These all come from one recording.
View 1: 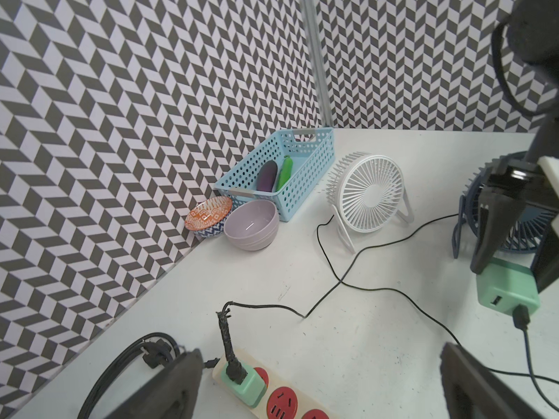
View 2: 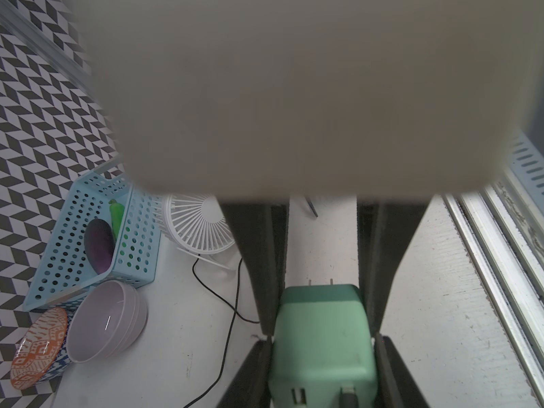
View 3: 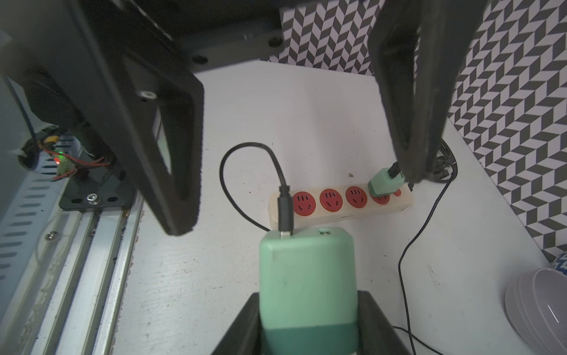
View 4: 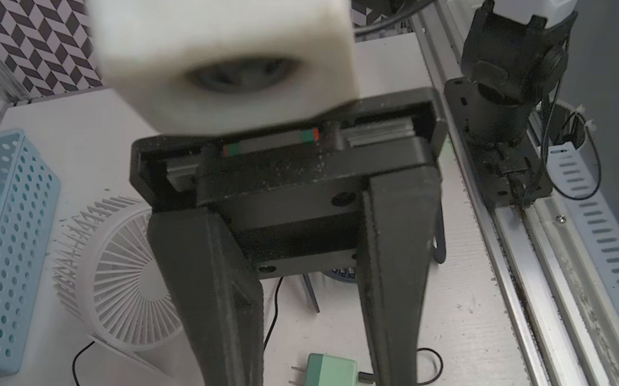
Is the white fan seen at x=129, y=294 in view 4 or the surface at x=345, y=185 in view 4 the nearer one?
The surface at x=345, y=185 in view 4
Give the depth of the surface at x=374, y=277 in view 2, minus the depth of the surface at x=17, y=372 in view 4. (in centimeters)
-28.0 cm
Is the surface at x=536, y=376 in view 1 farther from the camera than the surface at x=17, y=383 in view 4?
Nope
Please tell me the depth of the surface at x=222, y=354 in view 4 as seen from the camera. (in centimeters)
9.7 cm
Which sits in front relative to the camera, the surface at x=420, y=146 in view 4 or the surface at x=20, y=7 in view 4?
The surface at x=420, y=146 in view 4
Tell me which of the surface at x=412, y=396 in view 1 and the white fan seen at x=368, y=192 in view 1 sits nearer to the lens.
The surface at x=412, y=396 in view 1
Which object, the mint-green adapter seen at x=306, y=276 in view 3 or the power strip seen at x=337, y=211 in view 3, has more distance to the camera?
The power strip
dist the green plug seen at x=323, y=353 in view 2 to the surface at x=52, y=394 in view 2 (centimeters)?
60.9 cm
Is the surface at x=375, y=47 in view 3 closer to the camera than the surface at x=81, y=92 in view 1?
Yep
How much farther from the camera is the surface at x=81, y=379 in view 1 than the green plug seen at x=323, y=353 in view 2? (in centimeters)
33.4 cm
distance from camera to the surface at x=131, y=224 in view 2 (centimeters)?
45.1 cm
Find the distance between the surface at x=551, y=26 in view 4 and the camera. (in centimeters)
35.5 cm
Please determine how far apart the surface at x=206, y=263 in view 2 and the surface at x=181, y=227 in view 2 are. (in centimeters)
11.6 cm
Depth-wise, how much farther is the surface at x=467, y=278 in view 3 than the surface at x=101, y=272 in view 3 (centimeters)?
10.4 cm
